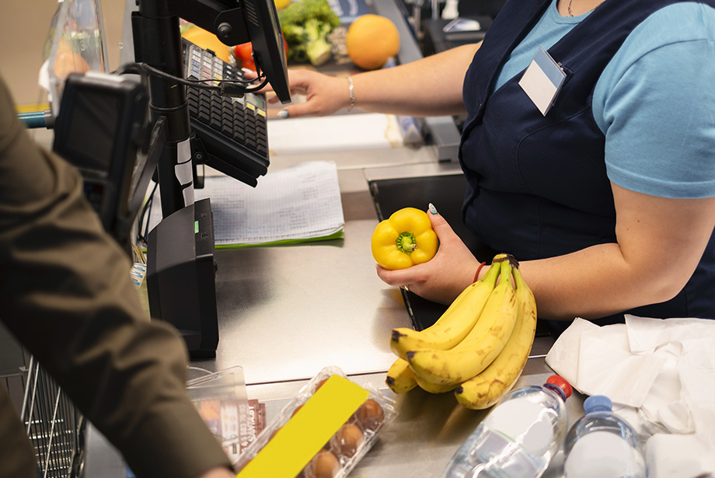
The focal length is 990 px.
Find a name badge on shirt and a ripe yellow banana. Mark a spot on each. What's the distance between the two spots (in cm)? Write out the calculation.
Name badge on shirt: pixel (542, 80), depth: about 115.7 cm
Ripe yellow banana: pixel (507, 357), depth: about 112.6 cm
Gap in the image plane: about 32.5 cm
Depth gap = 115.7 - 112.6 = 3.1 cm
Straight-line distance = sqrt(gap in the image plane^2 + depth gap^2) = sqrt(32.5^2 + 3.1^2) = 32.6 cm
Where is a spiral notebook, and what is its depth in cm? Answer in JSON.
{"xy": [273, 207], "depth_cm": 144.1}
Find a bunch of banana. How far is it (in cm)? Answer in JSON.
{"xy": [471, 341], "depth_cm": 109.6}
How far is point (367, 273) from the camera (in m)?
1.331
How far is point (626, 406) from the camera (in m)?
1.095
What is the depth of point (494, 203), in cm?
130.1
